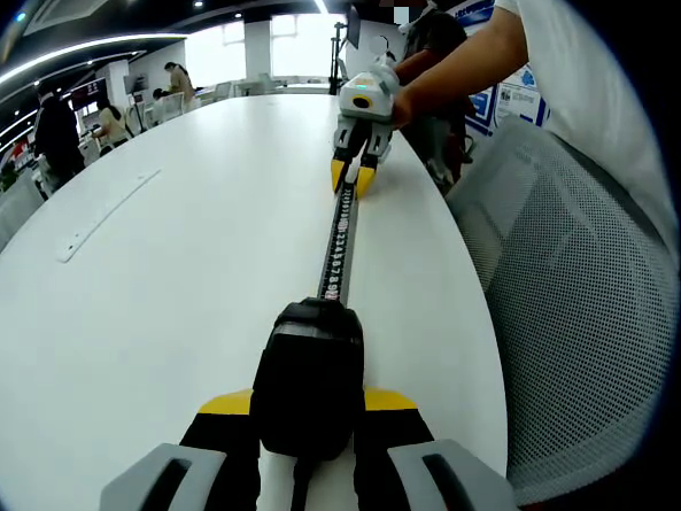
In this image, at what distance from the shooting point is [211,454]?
1.85 inches

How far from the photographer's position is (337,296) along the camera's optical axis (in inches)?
8.44

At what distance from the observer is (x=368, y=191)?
0.360 meters

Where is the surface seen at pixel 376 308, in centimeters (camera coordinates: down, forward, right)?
(4.6, 21.0, 3.2)

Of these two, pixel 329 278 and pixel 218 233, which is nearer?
pixel 329 278

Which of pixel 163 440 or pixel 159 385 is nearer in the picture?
pixel 163 440

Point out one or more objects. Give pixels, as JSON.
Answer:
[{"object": "grey mesh chair", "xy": [583, 301]}]

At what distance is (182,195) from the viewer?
33.8 cm

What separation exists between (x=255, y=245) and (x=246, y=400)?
19.7cm

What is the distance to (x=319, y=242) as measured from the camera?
267 millimetres

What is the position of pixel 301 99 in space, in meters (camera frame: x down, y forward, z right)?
(-0.874, 1.142, -0.194)

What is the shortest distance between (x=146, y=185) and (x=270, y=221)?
34.6 centimetres

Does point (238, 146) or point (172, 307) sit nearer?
point (172, 307)

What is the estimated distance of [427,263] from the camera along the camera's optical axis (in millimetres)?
257

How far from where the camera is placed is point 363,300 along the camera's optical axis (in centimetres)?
21.6

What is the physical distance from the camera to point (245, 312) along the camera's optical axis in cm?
19.5

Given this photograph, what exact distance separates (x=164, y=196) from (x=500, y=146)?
56.8 cm

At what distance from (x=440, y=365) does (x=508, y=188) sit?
0.850ft
